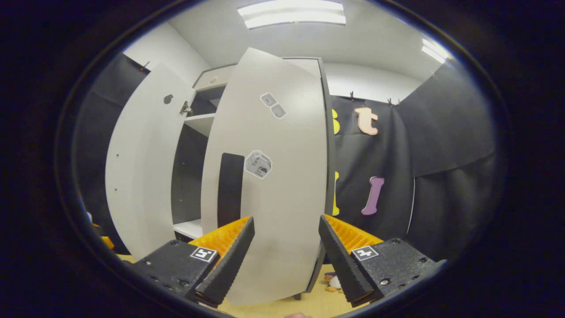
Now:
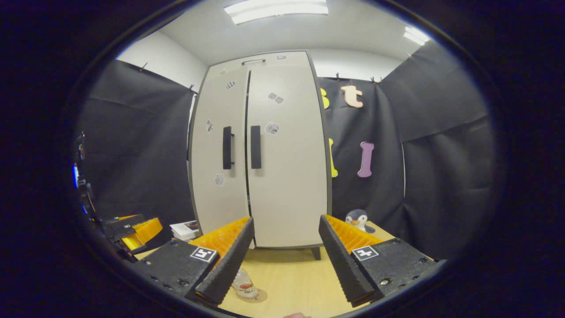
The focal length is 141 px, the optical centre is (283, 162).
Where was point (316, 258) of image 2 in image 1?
[296, 299]
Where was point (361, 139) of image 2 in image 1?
[371, 173]
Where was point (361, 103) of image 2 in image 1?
[375, 130]
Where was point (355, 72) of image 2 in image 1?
[372, 92]
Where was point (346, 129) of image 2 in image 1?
[356, 161]
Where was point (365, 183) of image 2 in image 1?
[367, 223]
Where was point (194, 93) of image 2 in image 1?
hidden
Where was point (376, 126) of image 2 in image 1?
[389, 158]
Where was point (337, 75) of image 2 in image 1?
[351, 94]
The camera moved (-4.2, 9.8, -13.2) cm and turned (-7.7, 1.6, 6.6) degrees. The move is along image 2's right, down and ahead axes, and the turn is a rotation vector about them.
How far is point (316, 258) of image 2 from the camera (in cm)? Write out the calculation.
Match in image 1: (296, 299)
Lens distortion: too large to triangulate
Depth ≈ 50.3 cm
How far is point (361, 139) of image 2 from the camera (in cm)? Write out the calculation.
Match in image 1: (371, 173)
Lens distortion: too large to triangulate
Depth ≈ 91.2 cm
